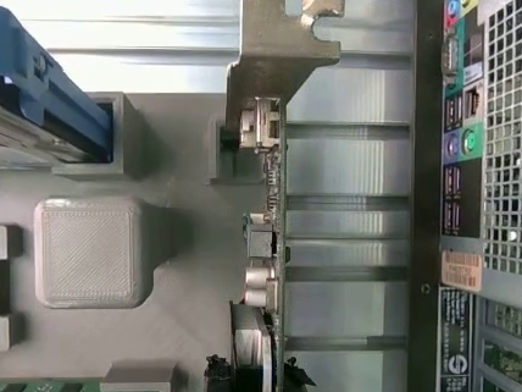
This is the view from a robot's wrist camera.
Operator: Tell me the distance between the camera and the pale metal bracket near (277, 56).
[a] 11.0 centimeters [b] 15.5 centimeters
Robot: a
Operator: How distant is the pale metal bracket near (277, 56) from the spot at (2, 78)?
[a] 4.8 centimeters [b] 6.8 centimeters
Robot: b
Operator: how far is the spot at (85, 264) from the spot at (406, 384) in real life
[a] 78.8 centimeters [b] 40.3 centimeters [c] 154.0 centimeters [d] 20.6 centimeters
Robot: d
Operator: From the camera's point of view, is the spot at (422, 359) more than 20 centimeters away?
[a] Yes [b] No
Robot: a
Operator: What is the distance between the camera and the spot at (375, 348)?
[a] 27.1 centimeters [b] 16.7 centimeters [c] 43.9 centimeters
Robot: a
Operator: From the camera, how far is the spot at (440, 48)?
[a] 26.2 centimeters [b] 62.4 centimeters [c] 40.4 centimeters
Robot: a
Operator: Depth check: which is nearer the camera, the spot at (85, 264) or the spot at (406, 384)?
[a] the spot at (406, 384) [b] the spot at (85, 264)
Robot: b
